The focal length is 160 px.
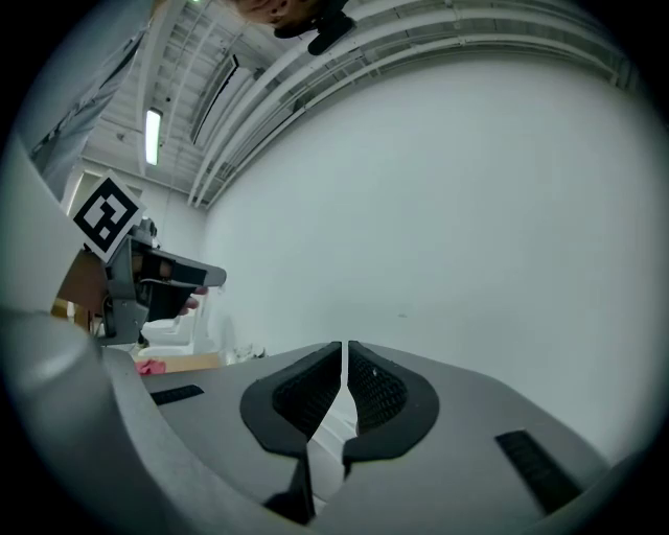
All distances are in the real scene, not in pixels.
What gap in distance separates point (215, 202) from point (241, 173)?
1176 mm

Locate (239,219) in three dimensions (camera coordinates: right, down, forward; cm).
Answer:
(-97.9, -46.0, 137.4)

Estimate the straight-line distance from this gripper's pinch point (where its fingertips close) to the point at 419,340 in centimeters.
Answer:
41.1

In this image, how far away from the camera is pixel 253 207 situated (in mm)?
1238

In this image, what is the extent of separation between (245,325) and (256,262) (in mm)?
443

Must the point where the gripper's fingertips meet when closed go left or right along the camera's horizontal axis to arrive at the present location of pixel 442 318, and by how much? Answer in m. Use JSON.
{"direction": "right", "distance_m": 0.293}

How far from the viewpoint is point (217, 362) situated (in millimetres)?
645

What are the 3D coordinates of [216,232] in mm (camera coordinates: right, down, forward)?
(-1686, -470, 1834)

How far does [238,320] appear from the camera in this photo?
101.8 cm

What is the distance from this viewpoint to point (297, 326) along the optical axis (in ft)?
2.23

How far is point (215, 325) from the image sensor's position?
1298 millimetres

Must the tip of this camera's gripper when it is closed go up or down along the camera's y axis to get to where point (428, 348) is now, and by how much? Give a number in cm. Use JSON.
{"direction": "down", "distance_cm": 17.9}

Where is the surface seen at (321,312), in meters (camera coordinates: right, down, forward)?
(-0.072, 0.187, 0.618)

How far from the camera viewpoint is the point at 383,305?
0.49 meters

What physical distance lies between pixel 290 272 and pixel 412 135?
860 millimetres

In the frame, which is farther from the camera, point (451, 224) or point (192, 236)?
point (192, 236)

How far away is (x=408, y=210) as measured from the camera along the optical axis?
497mm

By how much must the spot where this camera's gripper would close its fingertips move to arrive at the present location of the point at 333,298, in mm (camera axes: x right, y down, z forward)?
(-13, 69, 490)

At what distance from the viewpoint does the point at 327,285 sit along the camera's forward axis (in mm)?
626

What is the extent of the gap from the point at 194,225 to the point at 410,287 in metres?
3.89

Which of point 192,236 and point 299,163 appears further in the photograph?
point 192,236

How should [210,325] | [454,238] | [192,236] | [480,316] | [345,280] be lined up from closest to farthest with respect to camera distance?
[480,316]
[454,238]
[345,280]
[210,325]
[192,236]

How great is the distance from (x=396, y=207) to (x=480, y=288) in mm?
370

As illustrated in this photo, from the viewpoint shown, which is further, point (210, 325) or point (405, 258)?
point (210, 325)

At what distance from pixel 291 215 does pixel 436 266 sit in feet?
2.57

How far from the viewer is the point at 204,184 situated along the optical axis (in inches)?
78.39

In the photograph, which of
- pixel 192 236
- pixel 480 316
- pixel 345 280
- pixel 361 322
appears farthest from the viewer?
pixel 192 236
